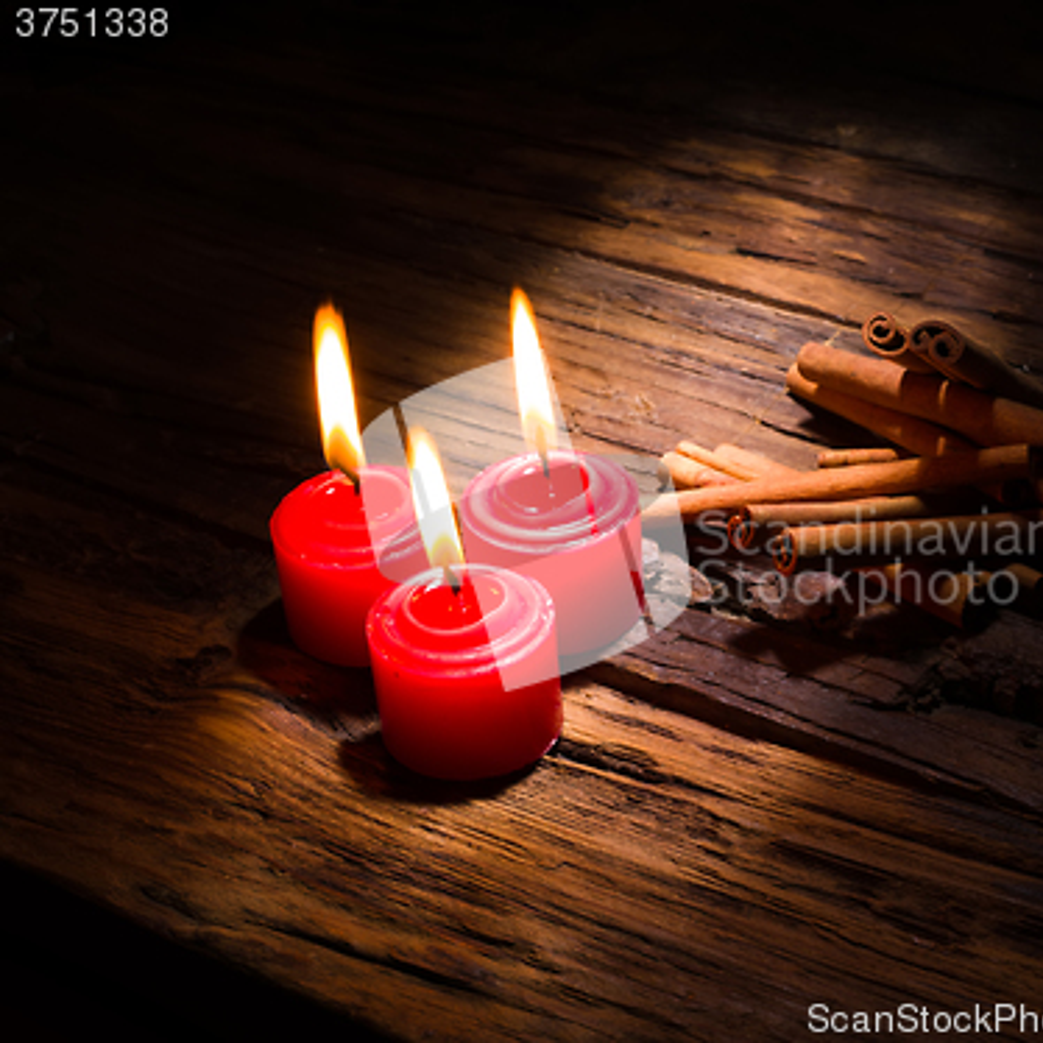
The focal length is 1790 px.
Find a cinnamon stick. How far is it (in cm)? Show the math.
Location: (851, 481)
Edge pixels: (645, 511), (1030, 458)
Apparent size = √((1030 - 645)² + (511 - 458)²) = 389 px
True size ≈ 8.9 cm
Depth = focal length · true size / apparent size = 1790 · 8.9 / 389 = 41.0 cm
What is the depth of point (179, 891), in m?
0.339
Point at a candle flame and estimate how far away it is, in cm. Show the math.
Location: (531, 380)
Edge pixels: (517, 288), (545, 464)
Apparent size = √((545 - 517)² + (464 - 288)²) = 178 px
True size ≈ 3.8 cm
Depth = focal length · true size / apparent size = 1790 · 3.8 / 178 = 38.2 cm
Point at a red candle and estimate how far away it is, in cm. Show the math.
Location: (559, 514)
Edge pixels: (514, 291), (598, 648)
Apparent size = √((598 - 514)² + (648 - 291)²) = 367 px
True size ≈ 7.7 cm
Depth = focal length · true size / apparent size = 1790 · 7.7 / 367 = 37.6 cm
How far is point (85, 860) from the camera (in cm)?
34.4
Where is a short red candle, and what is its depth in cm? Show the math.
Location: (467, 673)
Edge pixels: (453, 567), (481, 776)
Apparent size = √((481 - 453)² + (776 - 567)²) = 211 px
True size ≈ 4.1 cm
Depth = focal length · true size / apparent size = 1790 · 4.1 / 211 = 34.8 cm
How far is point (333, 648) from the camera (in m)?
0.382
